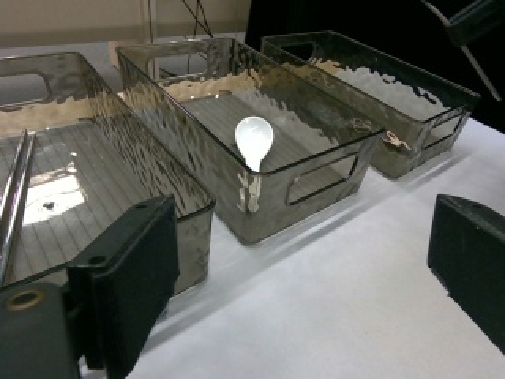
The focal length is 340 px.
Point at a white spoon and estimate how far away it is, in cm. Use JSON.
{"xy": [253, 128], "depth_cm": 38.4}
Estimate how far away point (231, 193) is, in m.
0.269
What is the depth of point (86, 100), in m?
0.368
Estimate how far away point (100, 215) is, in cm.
28.1
